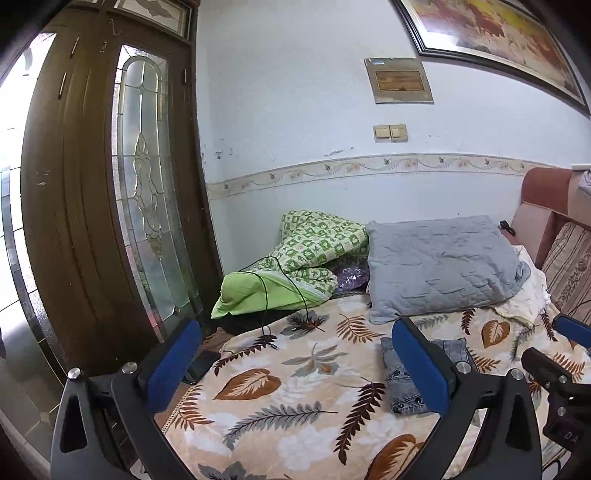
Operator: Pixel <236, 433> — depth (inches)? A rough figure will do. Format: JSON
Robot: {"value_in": 14}
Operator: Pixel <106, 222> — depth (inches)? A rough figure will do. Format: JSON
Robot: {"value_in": 25}
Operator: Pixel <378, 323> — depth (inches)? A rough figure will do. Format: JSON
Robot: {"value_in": 27}
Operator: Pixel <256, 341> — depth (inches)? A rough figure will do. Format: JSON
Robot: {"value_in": 26}
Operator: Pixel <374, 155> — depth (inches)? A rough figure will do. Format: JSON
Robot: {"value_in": 39}
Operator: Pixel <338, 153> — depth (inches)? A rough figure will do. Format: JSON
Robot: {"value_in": 41}
